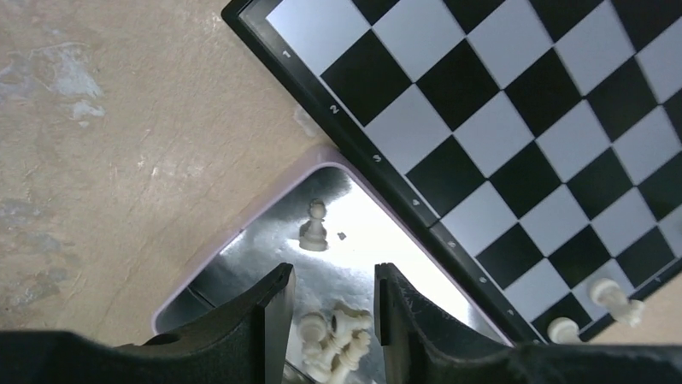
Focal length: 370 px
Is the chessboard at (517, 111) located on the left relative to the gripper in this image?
No
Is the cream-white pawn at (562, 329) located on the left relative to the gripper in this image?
No
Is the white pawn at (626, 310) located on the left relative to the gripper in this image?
No
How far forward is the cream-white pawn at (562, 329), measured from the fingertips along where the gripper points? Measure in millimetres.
15 mm
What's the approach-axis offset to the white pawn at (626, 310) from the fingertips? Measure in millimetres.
13 mm
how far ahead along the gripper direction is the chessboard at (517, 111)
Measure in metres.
0.08 m
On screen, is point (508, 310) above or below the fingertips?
Below
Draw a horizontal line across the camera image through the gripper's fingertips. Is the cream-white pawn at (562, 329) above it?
No
